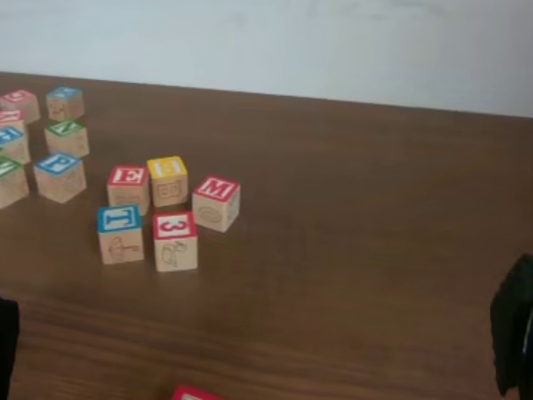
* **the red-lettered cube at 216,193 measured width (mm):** 40
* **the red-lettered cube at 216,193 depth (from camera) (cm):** 37.8
